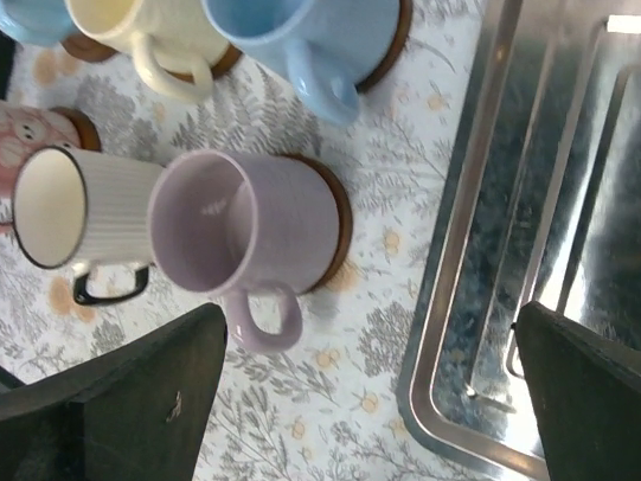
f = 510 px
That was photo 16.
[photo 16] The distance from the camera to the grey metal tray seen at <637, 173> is eleven inches.
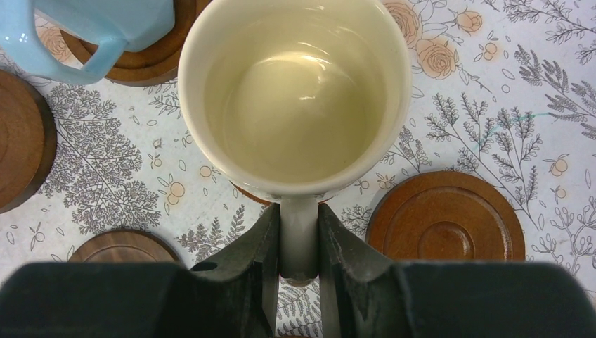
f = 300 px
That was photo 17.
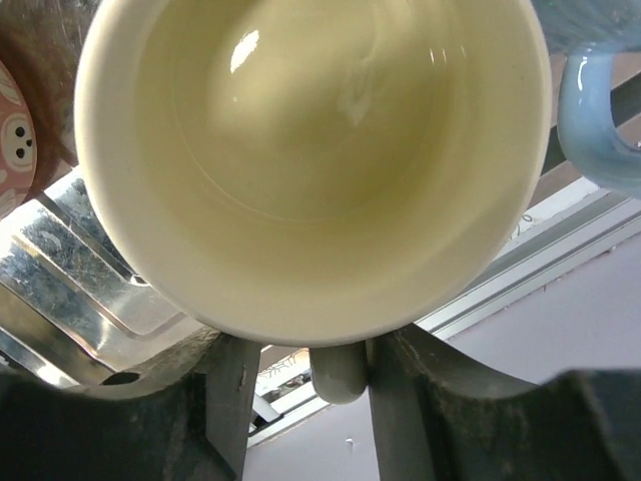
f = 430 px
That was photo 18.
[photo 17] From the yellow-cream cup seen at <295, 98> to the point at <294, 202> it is two inches.
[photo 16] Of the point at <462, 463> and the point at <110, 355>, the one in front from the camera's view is the point at <110, 355>.
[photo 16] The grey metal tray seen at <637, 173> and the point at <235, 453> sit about fourteen inches from each other.
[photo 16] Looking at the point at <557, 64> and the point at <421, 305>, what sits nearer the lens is the point at <557, 64>.
